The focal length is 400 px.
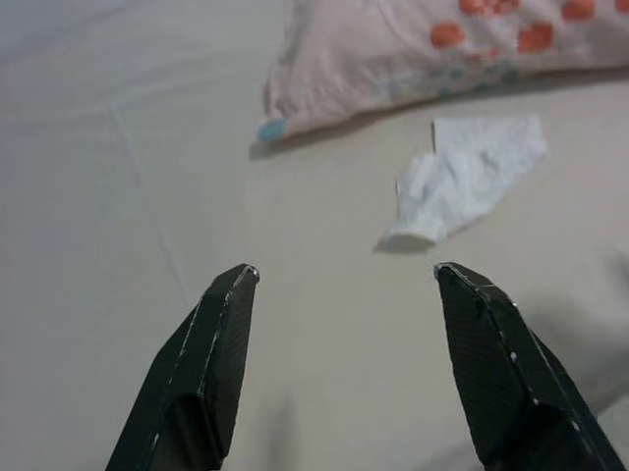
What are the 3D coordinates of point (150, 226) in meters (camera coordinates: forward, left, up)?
(0.428, 0.181, 0.009)

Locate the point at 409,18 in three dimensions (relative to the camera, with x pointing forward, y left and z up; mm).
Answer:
(344, -75, 185)

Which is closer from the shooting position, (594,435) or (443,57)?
(594,435)

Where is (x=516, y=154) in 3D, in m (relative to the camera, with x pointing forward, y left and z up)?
(0.355, -0.171, 0.070)

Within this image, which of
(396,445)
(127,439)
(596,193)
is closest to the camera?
(127,439)

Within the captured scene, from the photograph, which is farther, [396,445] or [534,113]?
[534,113]

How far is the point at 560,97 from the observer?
38.9 cm

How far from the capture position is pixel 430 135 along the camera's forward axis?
15.33 inches

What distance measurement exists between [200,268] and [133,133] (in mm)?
255

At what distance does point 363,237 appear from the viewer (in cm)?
35.4

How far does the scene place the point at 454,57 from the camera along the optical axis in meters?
0.35

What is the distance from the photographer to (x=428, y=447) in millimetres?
265

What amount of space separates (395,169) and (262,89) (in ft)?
0.72

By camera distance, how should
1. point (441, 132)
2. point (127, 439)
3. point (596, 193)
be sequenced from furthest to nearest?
point (441, 132) → point (596, 193) → point (127, 439)

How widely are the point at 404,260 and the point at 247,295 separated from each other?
247mm

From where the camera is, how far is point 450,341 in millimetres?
104

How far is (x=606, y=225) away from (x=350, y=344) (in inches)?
8.74

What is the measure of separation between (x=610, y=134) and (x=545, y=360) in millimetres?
377

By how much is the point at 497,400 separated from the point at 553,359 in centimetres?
1.3

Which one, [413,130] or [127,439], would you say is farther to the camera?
[413,130]

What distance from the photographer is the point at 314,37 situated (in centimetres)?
37.7

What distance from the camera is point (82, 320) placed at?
386mm

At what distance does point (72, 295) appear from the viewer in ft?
1.33
